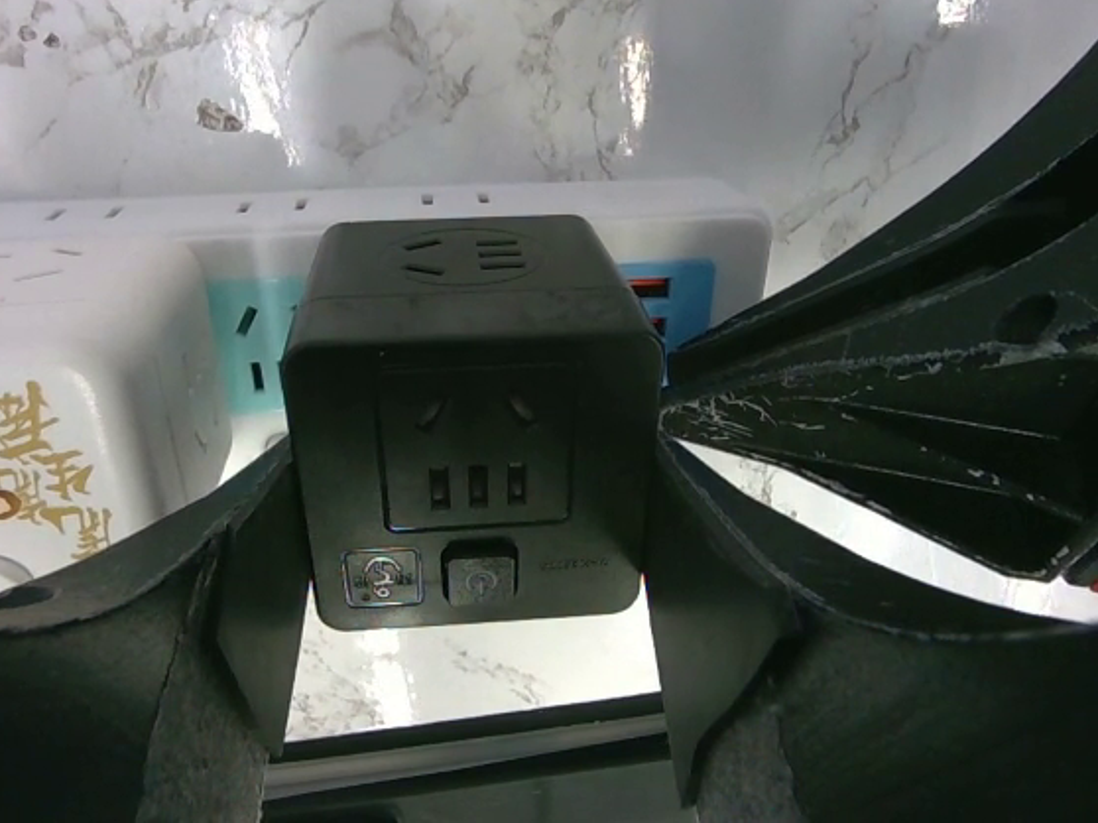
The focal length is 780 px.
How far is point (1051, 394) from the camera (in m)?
0.12
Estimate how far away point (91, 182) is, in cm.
18.6
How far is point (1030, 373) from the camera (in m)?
0.12
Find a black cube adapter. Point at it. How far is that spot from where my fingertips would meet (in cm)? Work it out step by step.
Where the fingertips would meet: at (478, 450), depth: about 14.9 cm
Black cube adapter: at (473, 361), depth: about 11.6 cm
Ahead = object depth - fingertip depth = 11.6 - 14.9 = -3.3 cm
Right of the fingertips: about 0.0 cm
Down from the fingertips: about -1.7 cm
Distance = sqrt(ahead^2 + right^2 + down^2) = sqrt((-3.3)^2 + 0.0^2 + (-1.7)^2) = 3.7 cm
